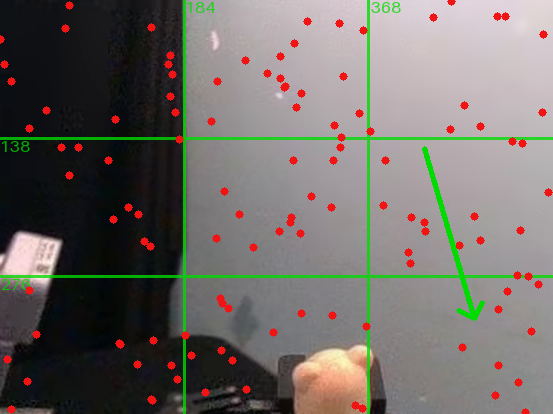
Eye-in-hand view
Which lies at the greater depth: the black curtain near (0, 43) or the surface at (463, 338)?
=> Looks like the black curtain near (0, 43).
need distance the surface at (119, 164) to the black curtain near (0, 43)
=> 260 mm
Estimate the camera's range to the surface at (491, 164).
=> 528 mm from the camera.
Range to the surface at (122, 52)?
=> 1007 mm, roughly.
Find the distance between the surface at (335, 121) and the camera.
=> Approximately 700 mm.
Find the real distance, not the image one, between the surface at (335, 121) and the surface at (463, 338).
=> About 283 mm.
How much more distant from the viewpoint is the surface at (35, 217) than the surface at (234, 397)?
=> 536 mm behind.
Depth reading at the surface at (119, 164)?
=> Roughly 1032 mm from the viewpoint.
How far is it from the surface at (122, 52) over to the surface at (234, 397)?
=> Straight line: 719 mm.
